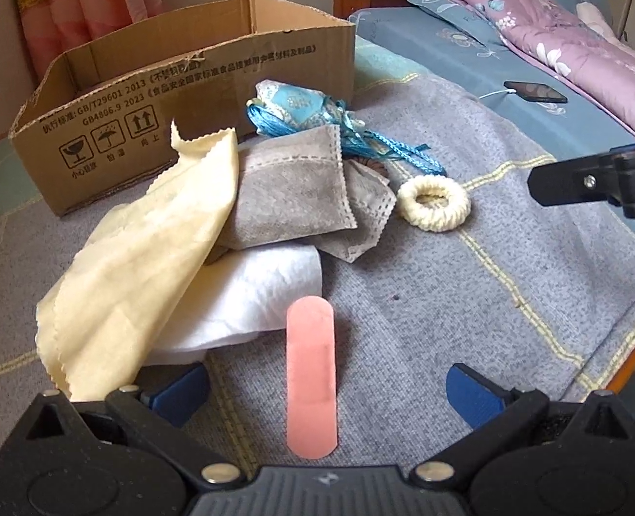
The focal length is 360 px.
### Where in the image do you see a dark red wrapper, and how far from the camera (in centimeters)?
I don't see any dark red wrapper in this image.

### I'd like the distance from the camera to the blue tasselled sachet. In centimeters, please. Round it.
Roughly 22 centimetres.

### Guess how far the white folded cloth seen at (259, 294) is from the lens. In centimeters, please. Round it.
Roughly 15 centimetres.

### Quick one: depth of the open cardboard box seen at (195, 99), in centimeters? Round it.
Roughly 21 centimetres.

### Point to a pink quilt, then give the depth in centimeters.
(601, 65), 58 centimetres

